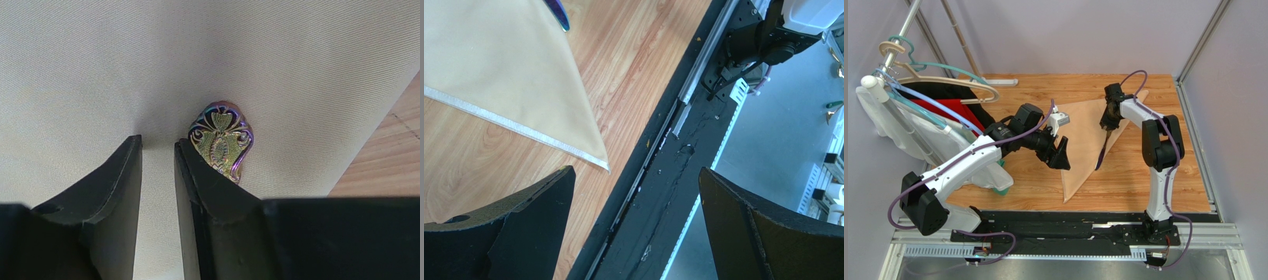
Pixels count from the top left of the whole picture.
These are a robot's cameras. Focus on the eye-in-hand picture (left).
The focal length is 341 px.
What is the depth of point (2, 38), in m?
0.142
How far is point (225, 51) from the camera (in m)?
0.128
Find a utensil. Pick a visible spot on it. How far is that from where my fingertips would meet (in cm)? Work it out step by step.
Where the fingertips would meet: pixel (159, 145), depth ≈ 14.9 cm
Utensil: pixel (221, 137), depth ≈ 14.2 cm
Forward = object depth − fingertip depth = 14.2 − 14.9 = -0.7 cm
Right of the fingertips ≈ 2.6 cm
Down from the fingertips ≈ -0.4 cm
Straight-line distance = √(forward² + right² + down²) = √((-0.7)² + 2.6² + (-0.4)²) = 2.7 cm
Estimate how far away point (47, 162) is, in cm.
17.1
